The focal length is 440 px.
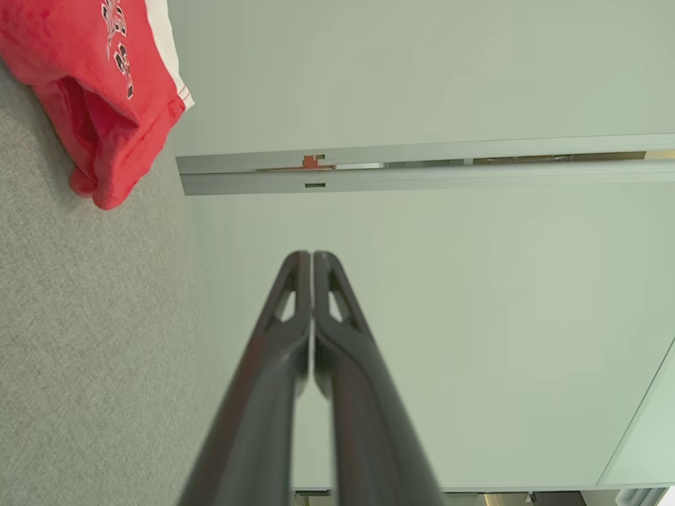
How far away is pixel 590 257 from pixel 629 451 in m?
0.755

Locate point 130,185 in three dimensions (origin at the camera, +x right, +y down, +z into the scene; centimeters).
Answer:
(-11.6, -3.9, 23.8)

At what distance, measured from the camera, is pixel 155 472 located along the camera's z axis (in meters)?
0.323

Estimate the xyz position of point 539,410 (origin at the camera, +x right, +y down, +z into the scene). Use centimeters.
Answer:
(51.0, 39.5, 115.8)

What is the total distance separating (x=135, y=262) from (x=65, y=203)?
0.286 feet

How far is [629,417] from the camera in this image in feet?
3.941

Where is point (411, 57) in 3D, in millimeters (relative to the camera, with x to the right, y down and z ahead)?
(110, -291, 649)

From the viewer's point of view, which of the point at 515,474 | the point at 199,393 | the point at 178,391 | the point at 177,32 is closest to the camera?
the point at 178,391

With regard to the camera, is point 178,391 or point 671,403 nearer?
point 178,391

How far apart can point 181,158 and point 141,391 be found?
1.664 feet

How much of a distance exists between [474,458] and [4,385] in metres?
1.316

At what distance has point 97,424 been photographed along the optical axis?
24.8cm

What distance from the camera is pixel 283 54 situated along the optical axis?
0.636 meters

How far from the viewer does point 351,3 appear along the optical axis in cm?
60.4

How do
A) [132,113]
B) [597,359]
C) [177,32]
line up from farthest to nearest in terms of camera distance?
[597,359], [177,32], [132,113]

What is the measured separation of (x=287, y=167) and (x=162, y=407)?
48.5 cm

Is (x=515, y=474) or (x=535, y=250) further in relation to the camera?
(x=515, y=474)

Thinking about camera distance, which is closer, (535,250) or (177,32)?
(177,32)

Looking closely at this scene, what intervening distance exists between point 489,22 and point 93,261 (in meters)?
0.622

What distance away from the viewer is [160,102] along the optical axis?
28.8cm

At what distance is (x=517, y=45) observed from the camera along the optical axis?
64.9 centimetres

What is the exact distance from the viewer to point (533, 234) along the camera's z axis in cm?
85.0

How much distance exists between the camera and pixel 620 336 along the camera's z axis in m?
1.026
